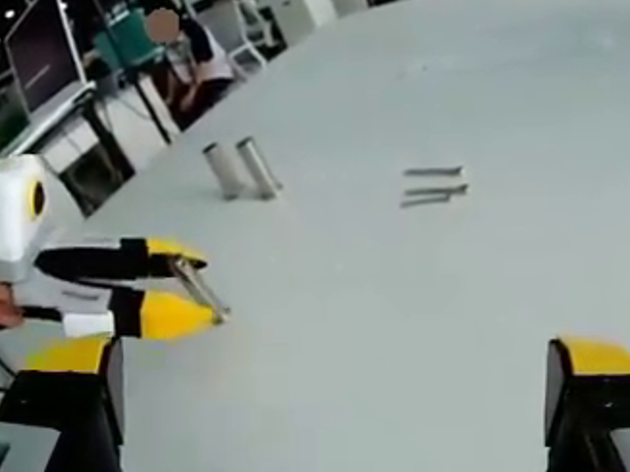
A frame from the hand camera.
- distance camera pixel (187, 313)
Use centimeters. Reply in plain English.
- From the viewpoint of this photo, pixel (187, 313) is 25.4 centimeters away.
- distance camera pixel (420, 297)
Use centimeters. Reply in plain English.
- From the viewpoint of this photo, pixel (420, 297) is 24.7 centimeters away.
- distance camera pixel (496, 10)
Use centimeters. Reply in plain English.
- From the viewpoint of this photo, pixel (496, 10) is 61.8 centimeters away.
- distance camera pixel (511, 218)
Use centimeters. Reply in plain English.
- From the viewpoint of this photo, pixel (511, 218) is 26.0 centimeters away.
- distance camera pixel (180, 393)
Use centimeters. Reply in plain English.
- From the viewpoint of this photo, pixel (180, 393) is 26.0 centimeters away.
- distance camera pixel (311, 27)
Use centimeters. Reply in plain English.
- From the viewpoint of this photo, pixel (311, 27) is 325.4 centimeters away.
